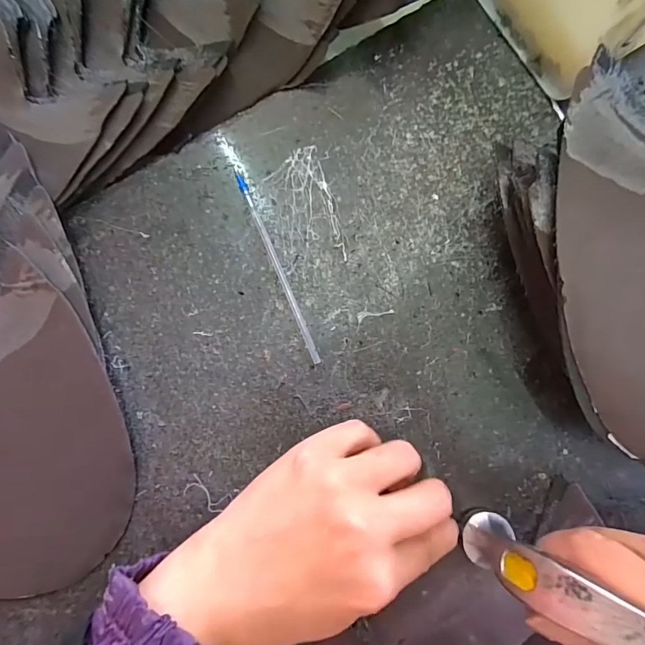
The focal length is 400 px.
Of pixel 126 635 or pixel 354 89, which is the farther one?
pixel 354 89

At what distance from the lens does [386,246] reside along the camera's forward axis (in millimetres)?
240

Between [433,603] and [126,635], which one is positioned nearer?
[126,635]

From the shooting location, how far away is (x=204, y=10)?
0.793 feet

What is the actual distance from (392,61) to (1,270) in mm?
257

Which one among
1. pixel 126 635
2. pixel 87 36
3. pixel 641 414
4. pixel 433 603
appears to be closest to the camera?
pixel 126 635

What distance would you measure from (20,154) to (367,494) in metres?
0.259

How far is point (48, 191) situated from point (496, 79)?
0.272 metres

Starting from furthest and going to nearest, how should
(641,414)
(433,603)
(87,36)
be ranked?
1. (87,36)
2. (433,603)
3. (641,414)

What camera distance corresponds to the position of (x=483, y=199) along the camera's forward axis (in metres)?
0.241

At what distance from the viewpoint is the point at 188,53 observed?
24.6 centimetres

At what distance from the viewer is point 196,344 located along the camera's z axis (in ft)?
0.776

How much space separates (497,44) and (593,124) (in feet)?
0.399

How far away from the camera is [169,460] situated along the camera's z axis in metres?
0.231

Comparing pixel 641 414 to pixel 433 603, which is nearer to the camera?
pixel 641 414

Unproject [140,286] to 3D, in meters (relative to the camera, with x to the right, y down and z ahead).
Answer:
(-0.108, -0.021, 0.239)

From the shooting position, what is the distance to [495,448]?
0.754 ft

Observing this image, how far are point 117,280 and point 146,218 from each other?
4.1 centimetres

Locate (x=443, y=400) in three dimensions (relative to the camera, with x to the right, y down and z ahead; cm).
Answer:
(6.9, 4.5, 23.2)

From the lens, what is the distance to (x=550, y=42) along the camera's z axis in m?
0.230

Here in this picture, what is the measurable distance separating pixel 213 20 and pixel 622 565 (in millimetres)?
336

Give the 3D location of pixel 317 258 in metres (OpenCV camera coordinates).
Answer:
(-0.003, -0.038, 0.240)

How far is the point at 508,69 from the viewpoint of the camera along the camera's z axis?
0.809 feet
